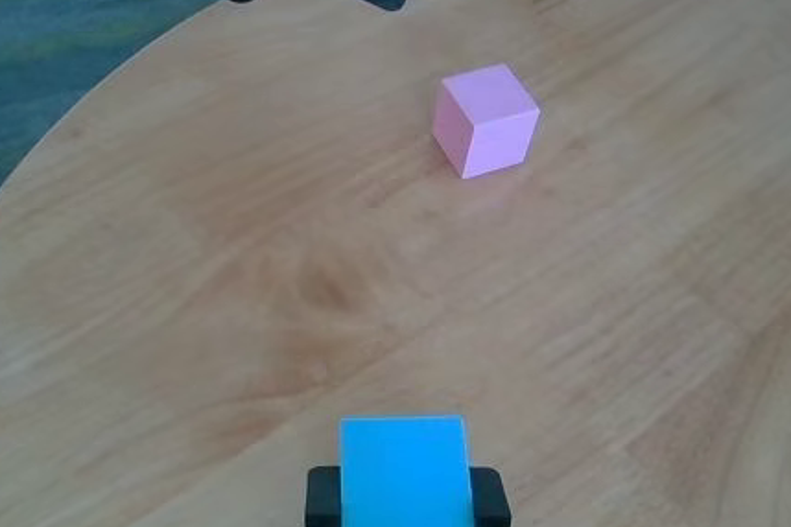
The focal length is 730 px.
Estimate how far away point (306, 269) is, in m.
0.280
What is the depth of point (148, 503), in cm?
22.9
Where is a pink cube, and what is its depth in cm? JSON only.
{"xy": [485, 113], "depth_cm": 28.7}
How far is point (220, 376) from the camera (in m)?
0.254
